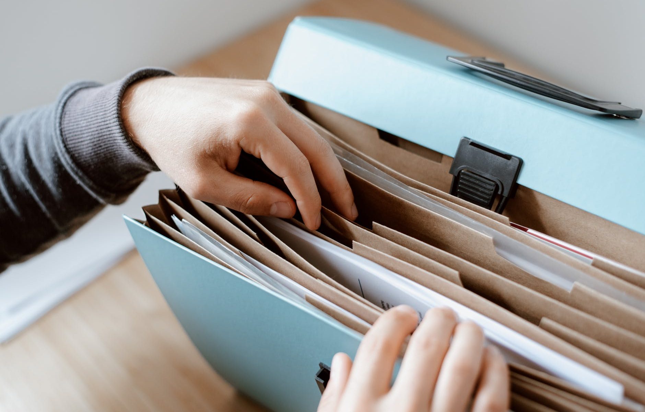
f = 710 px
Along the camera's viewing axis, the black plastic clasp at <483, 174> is 18.3in out.
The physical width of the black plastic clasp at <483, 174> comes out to 1.5in.
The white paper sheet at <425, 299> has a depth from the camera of 15.1in.
